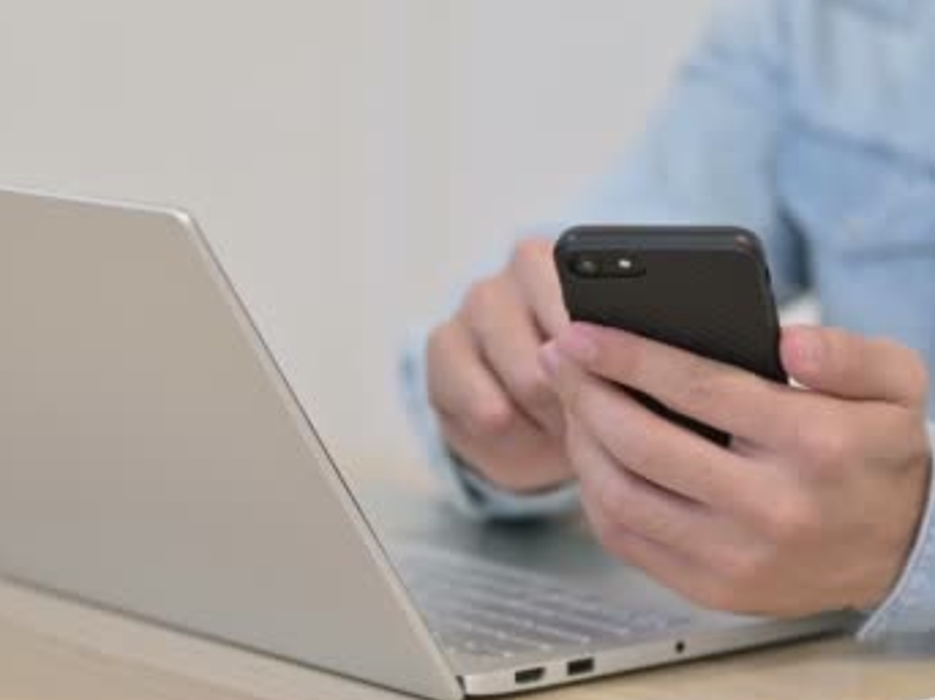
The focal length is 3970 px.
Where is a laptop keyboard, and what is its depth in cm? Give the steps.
Pixel: (516, 608)
Opposite edges: (399, 576), (688, 622)
Apparent span = √((688 − 399)² + (622 − 576)²) = 293 px
True span ≈ 11.5 cm
Depth = focal length × true span ÷ apparent span = 3970 × 11.5 ÷ 293 = 155.8 cm
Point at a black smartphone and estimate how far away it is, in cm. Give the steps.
Pixel: (677, 295)
Opposite edges: (557, 243), (775, 339)
Apparent span = √((775 − 557)² + (339 − 243)²) = 238 px
True span ≈ 8.5 cm
Depth = focal length × true span ÷ apparent span = 3970 × 8.5 ÷ 238 = 141.8 cm
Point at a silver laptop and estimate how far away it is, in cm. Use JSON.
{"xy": [170, 442], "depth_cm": 148.0}
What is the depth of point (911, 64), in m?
1.953
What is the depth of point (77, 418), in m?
1.525
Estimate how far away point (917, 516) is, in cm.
151.5
